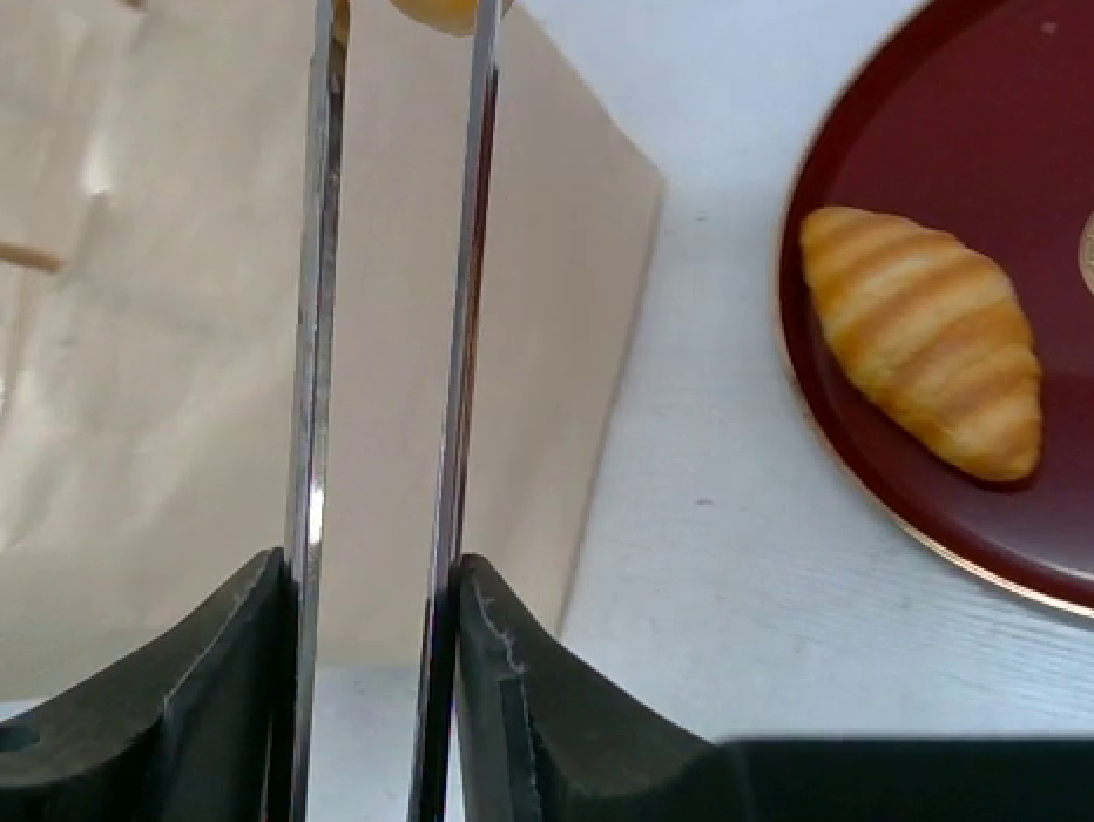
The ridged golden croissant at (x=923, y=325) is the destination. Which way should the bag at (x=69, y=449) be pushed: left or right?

Right

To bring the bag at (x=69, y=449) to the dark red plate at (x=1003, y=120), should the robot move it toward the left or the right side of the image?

Right

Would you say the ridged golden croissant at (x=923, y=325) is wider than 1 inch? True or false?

True

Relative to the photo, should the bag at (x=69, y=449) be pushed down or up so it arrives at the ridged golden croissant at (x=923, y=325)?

Up

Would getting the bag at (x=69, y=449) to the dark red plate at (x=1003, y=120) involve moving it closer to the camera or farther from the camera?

Farther

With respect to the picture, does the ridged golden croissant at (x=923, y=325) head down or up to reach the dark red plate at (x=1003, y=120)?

Up

